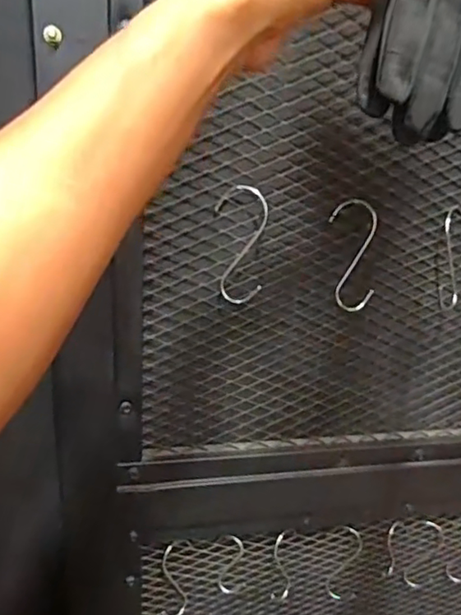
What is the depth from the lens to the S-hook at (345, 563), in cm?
82.7
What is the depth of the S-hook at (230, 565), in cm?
76.5
